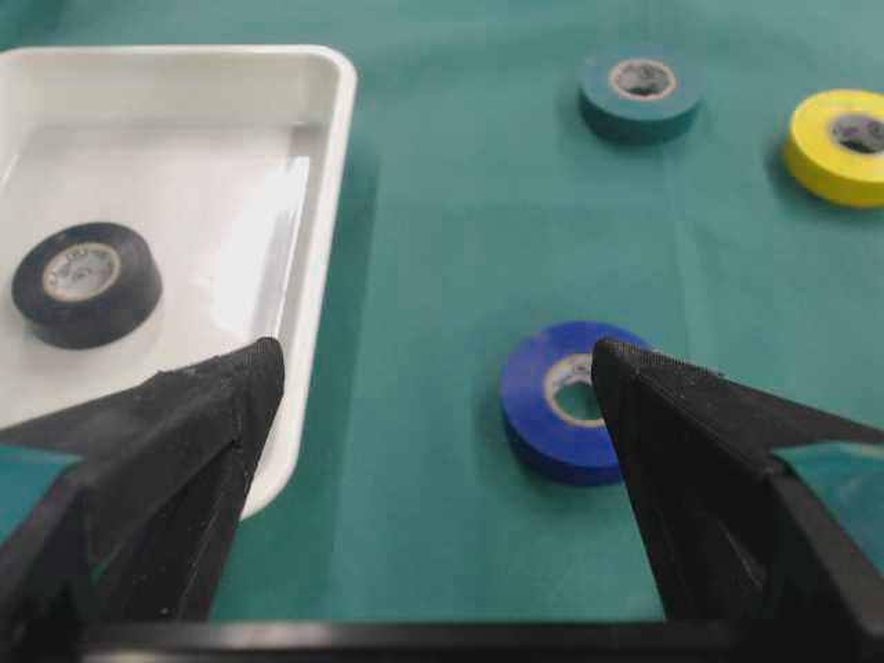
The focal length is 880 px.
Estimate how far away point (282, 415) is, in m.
0.358
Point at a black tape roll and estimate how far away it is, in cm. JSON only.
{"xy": [87, 283], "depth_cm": 43.2}
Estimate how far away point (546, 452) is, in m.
0.366
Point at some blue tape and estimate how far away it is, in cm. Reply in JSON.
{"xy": [572, 452], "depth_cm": 36.5}
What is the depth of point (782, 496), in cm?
9.3
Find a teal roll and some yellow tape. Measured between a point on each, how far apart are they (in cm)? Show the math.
Teal roll: pixel (640, 90), depth ≈ 51.4 cm
Yellow tape: pixel (833, 152), depth ≈ 46.9 cm
Difference in the image plane ≈ 10.3 cm
Depth difference = 51.4 − 46.9 = 4.5 cm
Total distance = √(difference in the image plane² + depth difference²) = √(10.3² + 4.5²) = 11.2 cm
